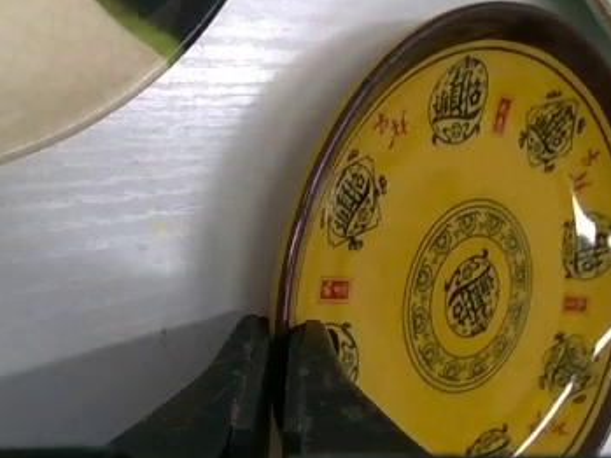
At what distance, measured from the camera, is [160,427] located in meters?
0.088

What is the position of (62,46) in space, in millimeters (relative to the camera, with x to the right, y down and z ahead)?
(-40, -30, 115)

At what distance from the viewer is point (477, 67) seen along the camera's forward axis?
0.172 m

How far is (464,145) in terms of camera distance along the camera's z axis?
0.178m

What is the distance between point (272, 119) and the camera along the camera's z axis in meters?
0.151

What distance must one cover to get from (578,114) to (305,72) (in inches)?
3.45

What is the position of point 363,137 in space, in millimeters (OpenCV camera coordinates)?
(13, -21, 157)

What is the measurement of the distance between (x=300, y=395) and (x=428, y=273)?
0.085m

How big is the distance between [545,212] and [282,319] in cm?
10.0

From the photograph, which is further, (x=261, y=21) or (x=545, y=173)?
(x=545, y=173)

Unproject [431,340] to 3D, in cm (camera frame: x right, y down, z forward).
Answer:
(3.4, 3.0, 18.1)

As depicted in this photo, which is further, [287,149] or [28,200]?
[287,149]

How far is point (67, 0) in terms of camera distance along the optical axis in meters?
0.117

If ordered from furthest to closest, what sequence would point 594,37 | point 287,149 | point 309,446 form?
point 594,37 → point 287,149 → point 309,446

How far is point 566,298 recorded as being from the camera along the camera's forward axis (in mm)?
212

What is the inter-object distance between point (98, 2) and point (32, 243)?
4.4cm

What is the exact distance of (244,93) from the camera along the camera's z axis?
0.146m

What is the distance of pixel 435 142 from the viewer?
0.564 feet

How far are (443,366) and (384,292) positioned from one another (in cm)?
3.2

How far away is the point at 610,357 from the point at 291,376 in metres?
0.150

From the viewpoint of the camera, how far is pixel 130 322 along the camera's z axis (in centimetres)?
13.5

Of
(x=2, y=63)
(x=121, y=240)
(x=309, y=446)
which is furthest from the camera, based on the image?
(x=121, y=240)

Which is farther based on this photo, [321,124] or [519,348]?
[519,348]
